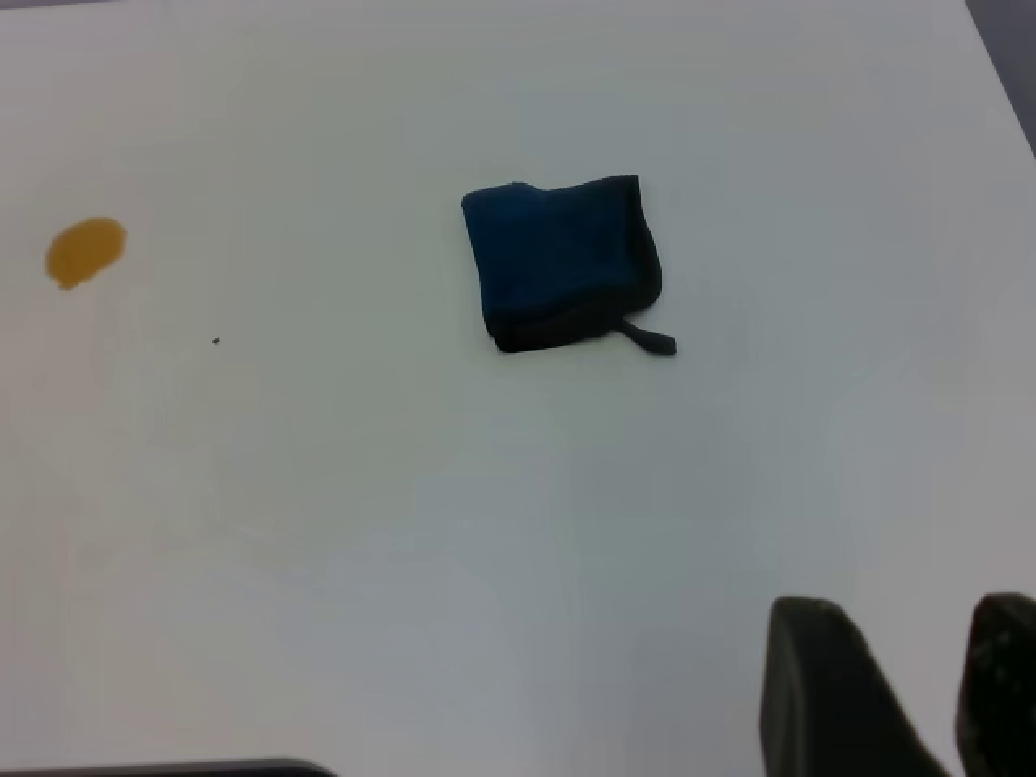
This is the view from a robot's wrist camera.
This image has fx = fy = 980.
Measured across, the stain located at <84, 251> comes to 54 millimeters.
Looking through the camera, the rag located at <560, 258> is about 586 millimeters away.
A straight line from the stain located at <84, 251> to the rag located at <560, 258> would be 300 millimeters long.
